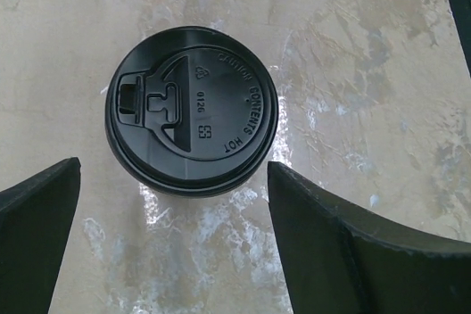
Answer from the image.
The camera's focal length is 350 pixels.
- fingertip-to-black lid near [191, 107] distance: 1.4 inches
